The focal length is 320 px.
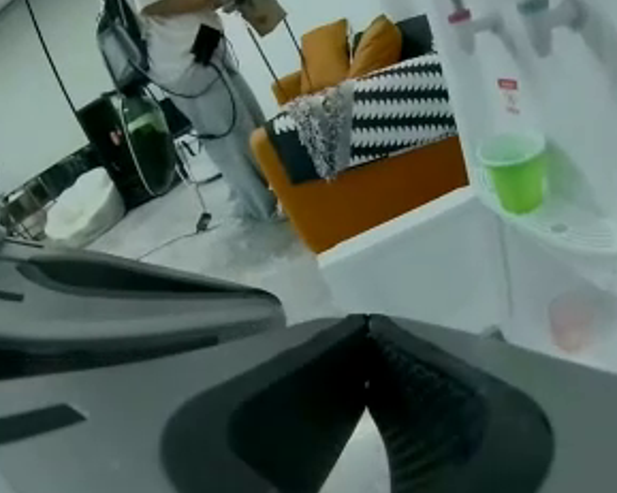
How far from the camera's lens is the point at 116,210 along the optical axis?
2946 millimetres

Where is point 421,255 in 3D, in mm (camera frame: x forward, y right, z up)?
(518, 185, -19)

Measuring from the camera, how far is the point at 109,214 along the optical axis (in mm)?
2884

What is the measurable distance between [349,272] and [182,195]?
253.8 centimetres

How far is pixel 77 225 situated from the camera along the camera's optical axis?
8.961ft

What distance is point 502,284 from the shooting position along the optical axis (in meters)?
0.531

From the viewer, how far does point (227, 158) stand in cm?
149.5

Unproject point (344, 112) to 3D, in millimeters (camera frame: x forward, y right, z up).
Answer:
(698, 78, 310)

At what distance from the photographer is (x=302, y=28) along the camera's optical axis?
94.55 inches

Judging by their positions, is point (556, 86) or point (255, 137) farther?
point (255, 137)

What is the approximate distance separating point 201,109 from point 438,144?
3.513 feet

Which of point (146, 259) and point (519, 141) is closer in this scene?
point (519, 141)

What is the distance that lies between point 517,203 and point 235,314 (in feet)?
1.051

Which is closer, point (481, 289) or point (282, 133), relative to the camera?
point (481, 289)

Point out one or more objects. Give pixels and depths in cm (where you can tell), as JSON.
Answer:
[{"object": "dispenser", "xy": [551, 35]}, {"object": "door", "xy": [402, 246], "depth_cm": 50.3}]

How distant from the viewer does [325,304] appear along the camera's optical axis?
3.381ft

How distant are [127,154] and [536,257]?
3.308 metres

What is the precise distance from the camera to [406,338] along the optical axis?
9.6cm
